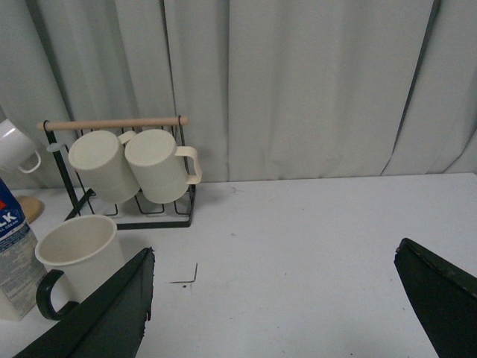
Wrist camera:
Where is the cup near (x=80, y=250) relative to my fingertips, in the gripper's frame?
22.9 centimetres to the left, then 21.6 centimetres down, then 23.0 centimetres forward
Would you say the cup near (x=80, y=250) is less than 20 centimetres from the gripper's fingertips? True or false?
false
